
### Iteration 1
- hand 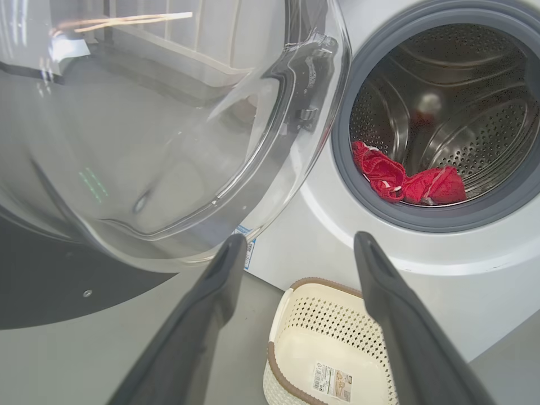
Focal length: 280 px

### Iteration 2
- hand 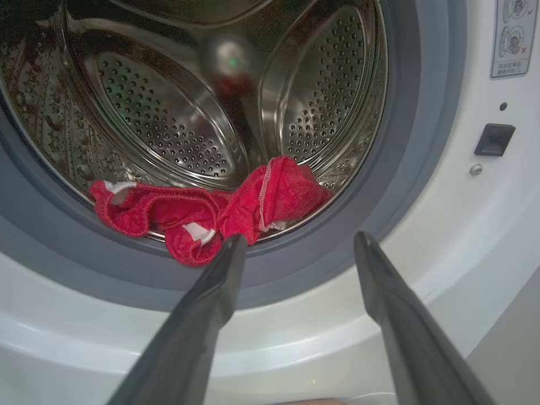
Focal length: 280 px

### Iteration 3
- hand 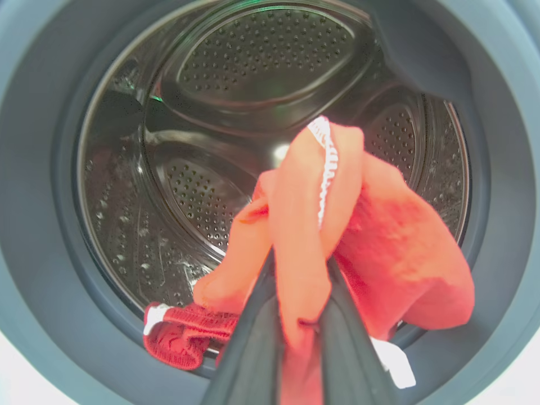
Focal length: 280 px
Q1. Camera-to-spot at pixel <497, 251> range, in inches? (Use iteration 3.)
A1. 5.5 inches

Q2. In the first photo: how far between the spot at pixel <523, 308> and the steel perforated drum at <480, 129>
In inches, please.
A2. 15.1 inches

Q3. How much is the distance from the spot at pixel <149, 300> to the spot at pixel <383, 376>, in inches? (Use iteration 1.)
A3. 18.5 inches

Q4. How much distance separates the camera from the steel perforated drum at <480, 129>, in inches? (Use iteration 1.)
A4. 22.5 inches

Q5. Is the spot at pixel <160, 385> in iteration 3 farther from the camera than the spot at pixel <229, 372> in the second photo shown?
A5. Nope

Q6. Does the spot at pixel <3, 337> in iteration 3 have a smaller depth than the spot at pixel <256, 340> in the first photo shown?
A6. Yep

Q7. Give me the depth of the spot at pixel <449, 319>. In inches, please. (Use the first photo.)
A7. 18.4 inches

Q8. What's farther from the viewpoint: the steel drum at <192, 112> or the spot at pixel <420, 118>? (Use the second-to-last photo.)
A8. The steel drum at <192, 112>

